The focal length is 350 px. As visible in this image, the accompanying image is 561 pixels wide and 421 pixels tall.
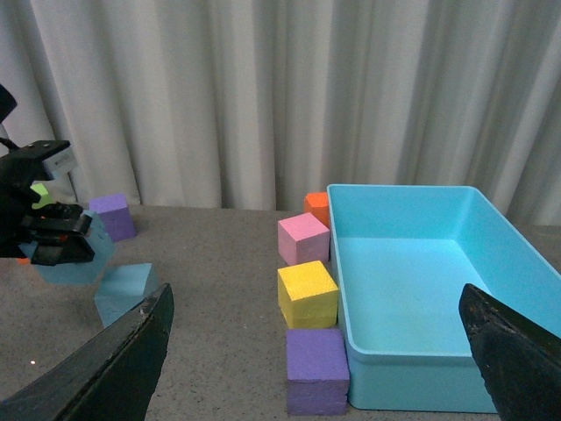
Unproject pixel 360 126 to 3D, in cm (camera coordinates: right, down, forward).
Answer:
(15.3, -16.9, 67.0)

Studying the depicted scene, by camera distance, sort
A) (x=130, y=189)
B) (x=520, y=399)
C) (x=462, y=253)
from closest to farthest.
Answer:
1. (x=520, y=399)
2. (x=462, y=253)
3. (x=130, y=189)

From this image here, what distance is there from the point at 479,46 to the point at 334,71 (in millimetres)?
229

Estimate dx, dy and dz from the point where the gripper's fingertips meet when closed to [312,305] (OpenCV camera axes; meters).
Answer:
(0.029, 0.085, 0.314)

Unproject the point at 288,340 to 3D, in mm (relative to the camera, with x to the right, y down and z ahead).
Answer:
(8, 129, 358)

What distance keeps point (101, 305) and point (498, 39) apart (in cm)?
67.2

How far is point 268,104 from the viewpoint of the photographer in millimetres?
615

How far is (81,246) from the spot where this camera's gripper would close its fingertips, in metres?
0.317

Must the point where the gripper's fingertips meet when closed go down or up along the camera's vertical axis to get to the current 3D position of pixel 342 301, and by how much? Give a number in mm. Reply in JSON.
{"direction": "down", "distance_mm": 66}

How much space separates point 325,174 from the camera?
0.682 m

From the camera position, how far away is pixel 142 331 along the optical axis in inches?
3.14

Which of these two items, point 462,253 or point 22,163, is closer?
point 22,163

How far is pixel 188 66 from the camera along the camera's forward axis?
0.575 meters

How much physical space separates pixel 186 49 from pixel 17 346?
480 mm

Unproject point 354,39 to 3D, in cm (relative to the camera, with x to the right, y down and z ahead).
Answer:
(12.5, -29.7, 59.0)

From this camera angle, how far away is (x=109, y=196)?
2.036 ft

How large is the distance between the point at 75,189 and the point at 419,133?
711 millimetres

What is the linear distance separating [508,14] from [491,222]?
1.022ft

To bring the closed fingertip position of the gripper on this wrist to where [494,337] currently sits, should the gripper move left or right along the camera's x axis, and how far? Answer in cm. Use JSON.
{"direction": "right", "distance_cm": 4.4}

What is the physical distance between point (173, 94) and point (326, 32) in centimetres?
27.3

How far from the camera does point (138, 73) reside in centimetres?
60.1

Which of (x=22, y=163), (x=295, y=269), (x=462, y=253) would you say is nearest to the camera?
(x=22, y=163)

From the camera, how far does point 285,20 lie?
0.574 meters

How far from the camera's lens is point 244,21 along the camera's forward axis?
0.543 meters

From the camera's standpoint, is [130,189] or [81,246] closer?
[81,246]

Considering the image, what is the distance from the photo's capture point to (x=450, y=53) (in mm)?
587

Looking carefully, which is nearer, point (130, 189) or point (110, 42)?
point (110, 42)
